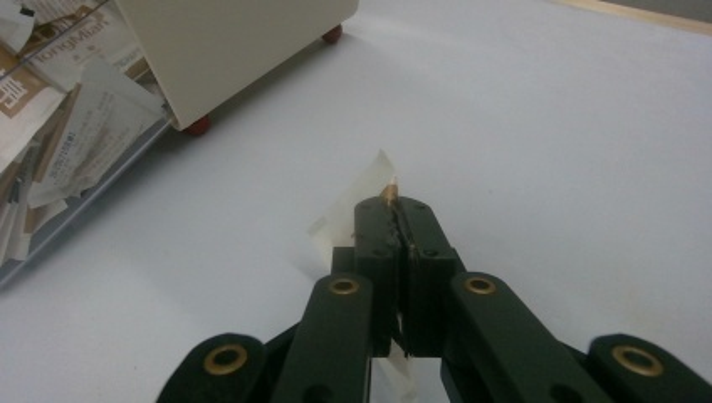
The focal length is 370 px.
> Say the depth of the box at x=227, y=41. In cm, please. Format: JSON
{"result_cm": 18.4}
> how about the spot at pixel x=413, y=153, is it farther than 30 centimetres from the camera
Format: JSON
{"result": false}
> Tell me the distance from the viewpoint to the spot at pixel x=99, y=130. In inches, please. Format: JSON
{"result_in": 6.1}
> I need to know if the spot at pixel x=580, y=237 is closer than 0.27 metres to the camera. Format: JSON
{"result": true}
